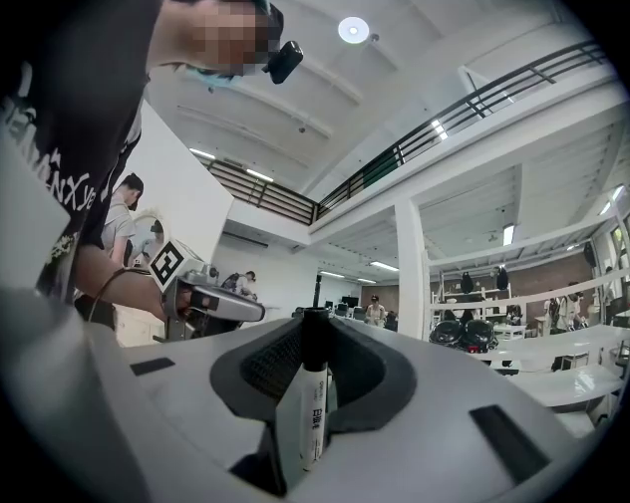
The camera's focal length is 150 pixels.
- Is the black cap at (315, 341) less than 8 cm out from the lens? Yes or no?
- No
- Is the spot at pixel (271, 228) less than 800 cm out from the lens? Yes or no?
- Yes
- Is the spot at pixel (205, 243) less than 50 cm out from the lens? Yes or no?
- No
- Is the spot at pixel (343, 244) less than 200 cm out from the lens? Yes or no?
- No
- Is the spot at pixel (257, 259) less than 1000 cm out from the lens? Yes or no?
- Yes
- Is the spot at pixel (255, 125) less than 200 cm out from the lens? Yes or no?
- No
